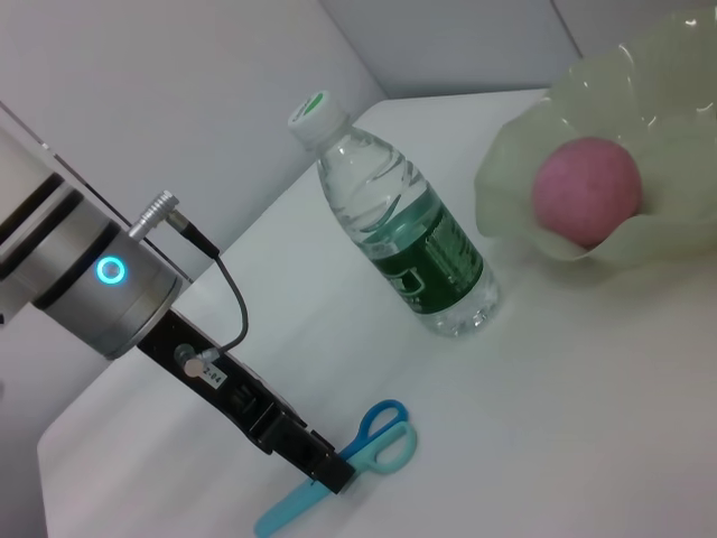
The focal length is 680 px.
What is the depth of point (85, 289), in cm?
30.8
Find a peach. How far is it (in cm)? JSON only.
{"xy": [585, 191], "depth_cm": 39.8}
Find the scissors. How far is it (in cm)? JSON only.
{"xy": [381, 438], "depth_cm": 41.7}
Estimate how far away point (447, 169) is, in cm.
63.7
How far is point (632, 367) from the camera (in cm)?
34.9
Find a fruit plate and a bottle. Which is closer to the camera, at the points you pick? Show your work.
Fruit plate: pixel (510, 168), depth ≈ 47.6 cm
Bottle: pixel (415, 248), depth ≈ 40.7 cm
Compare the depths: 40.7 < 47.6
Closer: bottle
